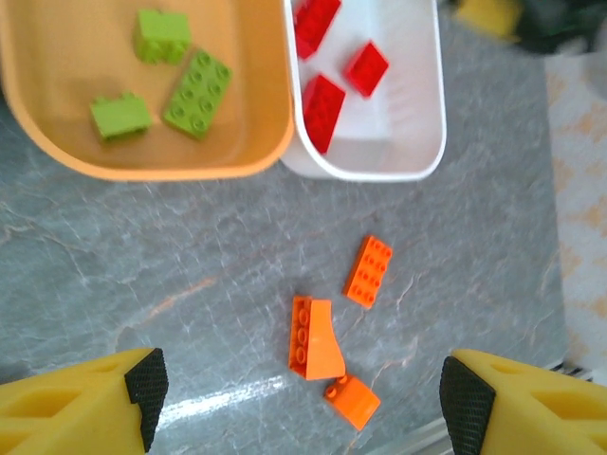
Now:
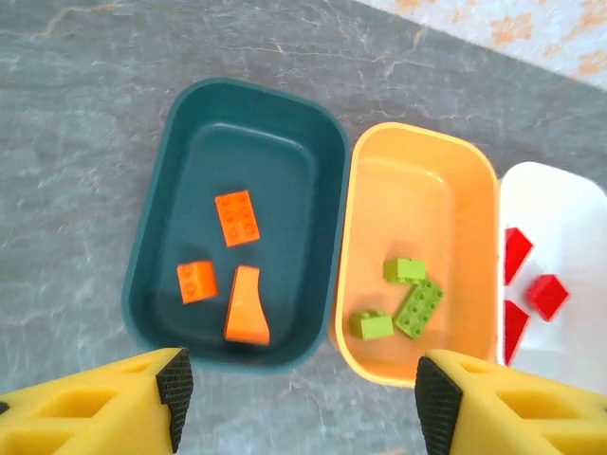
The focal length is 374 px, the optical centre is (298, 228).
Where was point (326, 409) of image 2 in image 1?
[83, 253]
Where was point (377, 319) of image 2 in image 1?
[120, 105]
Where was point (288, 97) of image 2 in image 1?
out of view
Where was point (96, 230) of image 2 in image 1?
out of view
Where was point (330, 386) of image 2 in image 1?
[82, 220]
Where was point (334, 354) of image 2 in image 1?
[74, 175]
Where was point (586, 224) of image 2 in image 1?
out of view
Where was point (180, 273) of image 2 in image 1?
out of view
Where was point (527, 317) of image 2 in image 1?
[343, 94]
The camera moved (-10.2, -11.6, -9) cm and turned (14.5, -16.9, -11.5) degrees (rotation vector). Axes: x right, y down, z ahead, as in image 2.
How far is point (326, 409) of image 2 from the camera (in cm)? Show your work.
In image 1: (83, 253)
Lens distortion: small
Without the rotation = (83, 253) rotated by (-14.5, 16.9, 11.5) degrees = (197, 313)
Parallax in x = 197 - 326 = -129 px
Pixels from centre = 197 - 298 = -101 px
Depth = (focal length * move right - pixels from centre * move ahead) / parallax = (374 * (-10.2) - (-101) * (-9)) / (-129) = (-3814.8 - 909) / (-129) = -4723.8 / (-129) = 36.6 cm
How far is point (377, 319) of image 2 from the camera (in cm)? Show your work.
In image 1: (120, 105)
Lens distortion: small
Without the rotation = (120, 105) rotated by (-14.5, 16.9, 11.5) degrees = (262, 191)
Parallax in y = 191 - 319 = -128 px
Pixels from centre = 191 - 228 = -37 px
Depth = (focal length * move down - pixels from centre * move ahead) / parallax = (374 * (-11.6) - (-37) * (-9)) / (-128) = (-4338.4 - 333) / (-128) = -4671.4 / (-128) = 36.5 cm
